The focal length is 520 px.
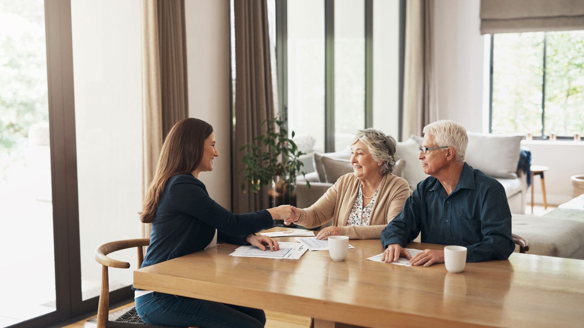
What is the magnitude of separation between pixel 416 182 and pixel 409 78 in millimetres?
2454

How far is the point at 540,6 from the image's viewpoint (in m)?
7.02

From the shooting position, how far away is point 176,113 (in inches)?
141

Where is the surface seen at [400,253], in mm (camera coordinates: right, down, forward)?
(381, 315, 1847)

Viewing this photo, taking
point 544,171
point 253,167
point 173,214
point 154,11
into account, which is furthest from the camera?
point 544,171

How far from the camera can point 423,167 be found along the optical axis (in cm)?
211

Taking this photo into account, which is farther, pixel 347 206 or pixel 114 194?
pixel 114 194

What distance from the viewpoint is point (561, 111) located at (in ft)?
24.3

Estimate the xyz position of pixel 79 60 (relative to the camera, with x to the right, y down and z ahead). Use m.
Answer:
(-1.29, -0.63, 3.20)

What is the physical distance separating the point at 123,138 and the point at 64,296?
105 cm

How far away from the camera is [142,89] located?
3377mm

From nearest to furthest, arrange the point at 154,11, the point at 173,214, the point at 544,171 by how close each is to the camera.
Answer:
1. the point at 173,214
2. the point at 154,11
3. the point at 544,171

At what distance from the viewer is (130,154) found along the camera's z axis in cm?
351

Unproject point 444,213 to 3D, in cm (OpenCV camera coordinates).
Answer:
(60, 20, 208)

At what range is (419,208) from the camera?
2.16m

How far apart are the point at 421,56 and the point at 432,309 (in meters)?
6.33

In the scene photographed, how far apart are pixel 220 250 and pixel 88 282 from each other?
167 centimetres

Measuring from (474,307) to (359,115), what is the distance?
201 inches

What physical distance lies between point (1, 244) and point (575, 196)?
220 inches

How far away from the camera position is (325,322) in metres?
1.63

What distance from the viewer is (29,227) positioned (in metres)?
2.95

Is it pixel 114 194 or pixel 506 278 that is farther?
pixel 114 194

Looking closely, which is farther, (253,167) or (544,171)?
(544,171)
